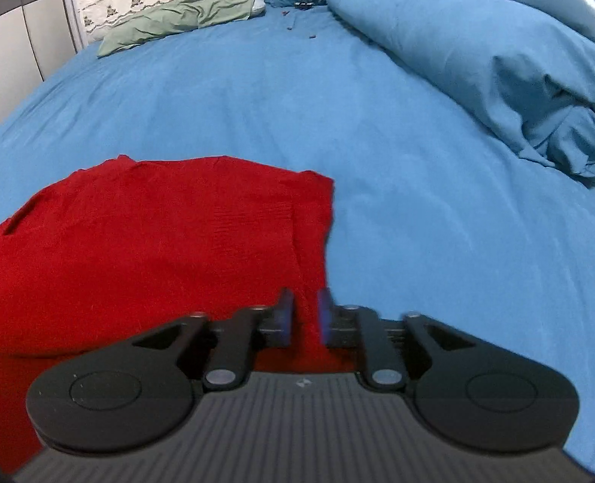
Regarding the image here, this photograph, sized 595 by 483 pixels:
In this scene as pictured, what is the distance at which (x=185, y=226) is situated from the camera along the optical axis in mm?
171

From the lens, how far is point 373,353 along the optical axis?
0.069 metres

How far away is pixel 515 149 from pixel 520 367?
0.287 metres

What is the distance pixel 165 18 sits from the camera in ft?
2.212

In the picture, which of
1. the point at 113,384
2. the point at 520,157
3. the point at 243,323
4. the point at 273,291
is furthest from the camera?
the point at 520,157

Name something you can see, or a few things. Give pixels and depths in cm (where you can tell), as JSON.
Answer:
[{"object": "rumpled blue duvet", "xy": [488, 64]}, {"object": "garment", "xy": [155, 253], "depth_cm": 15.8}]

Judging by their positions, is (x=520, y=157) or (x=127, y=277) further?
(x=520, y=157)

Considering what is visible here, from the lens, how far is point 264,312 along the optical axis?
10.2 cm

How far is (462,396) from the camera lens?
0.153 ft

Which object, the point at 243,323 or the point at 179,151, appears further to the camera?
the point at 179,151

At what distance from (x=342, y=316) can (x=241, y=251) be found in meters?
0.079

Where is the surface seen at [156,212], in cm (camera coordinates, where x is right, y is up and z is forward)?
(-10.0, 2.0, 18.1)

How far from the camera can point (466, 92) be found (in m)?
0.257

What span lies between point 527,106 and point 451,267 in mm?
212

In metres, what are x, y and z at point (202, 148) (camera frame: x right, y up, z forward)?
(-0.099, 0.096, 0.270)

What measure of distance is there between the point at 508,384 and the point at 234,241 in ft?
0.489

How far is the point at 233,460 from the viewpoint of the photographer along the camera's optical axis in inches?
1.42

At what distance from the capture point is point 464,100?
0.266 meters
